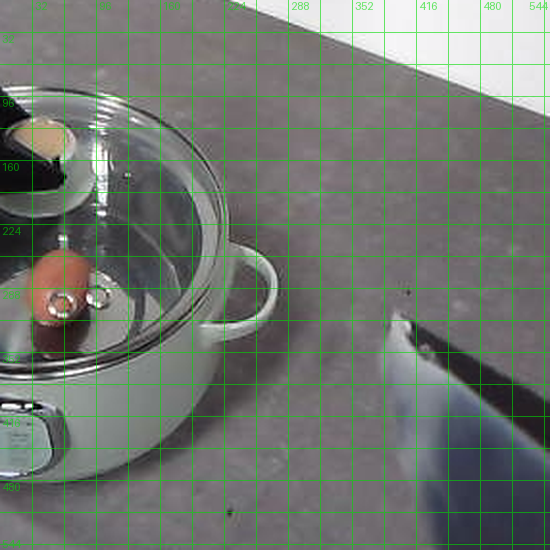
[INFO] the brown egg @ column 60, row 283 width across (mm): 39
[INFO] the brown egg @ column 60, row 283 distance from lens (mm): 566
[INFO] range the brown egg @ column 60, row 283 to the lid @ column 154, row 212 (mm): 91
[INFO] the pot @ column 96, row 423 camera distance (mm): 504
